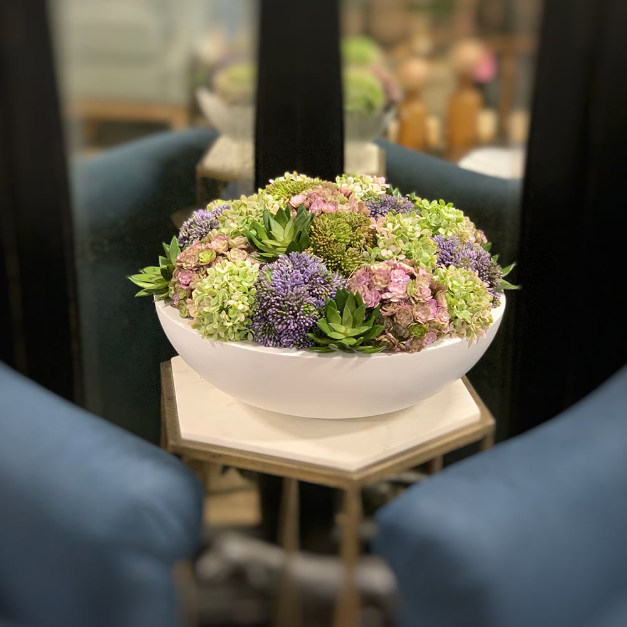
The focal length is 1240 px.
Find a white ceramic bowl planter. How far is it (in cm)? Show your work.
Pixel: (323, 371)
Edges: (175, 348), (461, 376)
Apparent size = √((461 − 175)² + (376 − 348)²) = 287 px
Physical size ≈ 30.3 cm
Depth = focal length × physical size / apparent size = 1240 × 30.3 / 287 = 130.9 cm
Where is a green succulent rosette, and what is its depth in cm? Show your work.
Pixel: (347, 325)
Edges: (307, 333), (380, 325)
Apparent size = √((380 − 307)² + (333 − 325)²) = 73 px
Physical size ≈ 7.6 cm
Depth = focal length × physical size / apparent size = 1240 × 7.6 / 73 = 129.1 cm
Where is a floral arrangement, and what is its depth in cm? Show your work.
Pixel: (330, 269)
Edges: (132, 276), (505, 273)
Apparent size = √((505 − 132)² + (276 − 273)²) = 373 px
Physical size ≈ 40.4 cm
Depth = focal length × physical size / apparent size = 1240 × 40.4 / 373 = 134.3 cm
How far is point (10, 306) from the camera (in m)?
1.801
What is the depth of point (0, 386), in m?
1.361
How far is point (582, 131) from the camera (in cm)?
181.1
